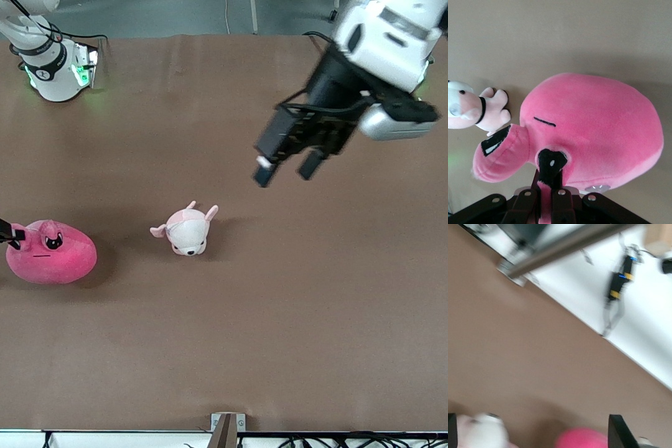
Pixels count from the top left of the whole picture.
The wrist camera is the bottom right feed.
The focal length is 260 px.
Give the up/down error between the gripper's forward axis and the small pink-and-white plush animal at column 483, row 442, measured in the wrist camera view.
down by 19.5 centimetres

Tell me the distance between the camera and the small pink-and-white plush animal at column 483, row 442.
roughly 52.5 centimetres

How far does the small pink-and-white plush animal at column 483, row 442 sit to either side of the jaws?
left by 12.3 centimetres

